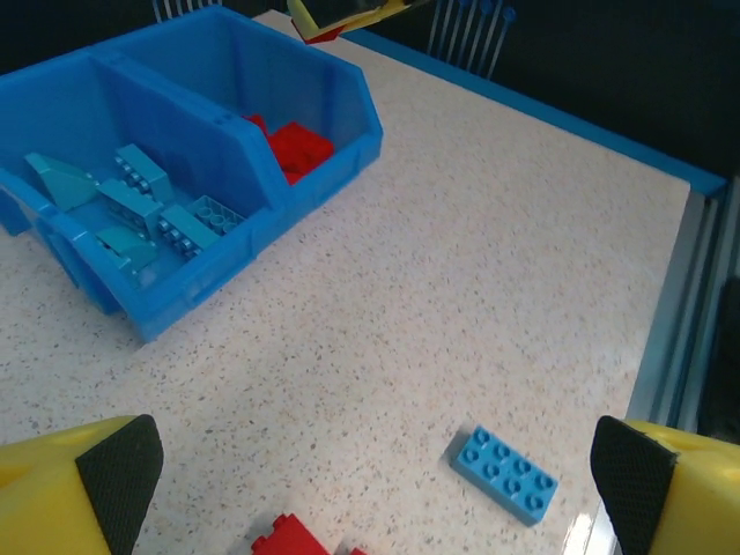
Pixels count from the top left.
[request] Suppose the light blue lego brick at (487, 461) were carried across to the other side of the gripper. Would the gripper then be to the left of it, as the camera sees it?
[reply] no
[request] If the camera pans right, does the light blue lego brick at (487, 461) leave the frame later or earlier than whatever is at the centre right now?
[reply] later
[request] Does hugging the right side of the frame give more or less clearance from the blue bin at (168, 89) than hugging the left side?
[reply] more
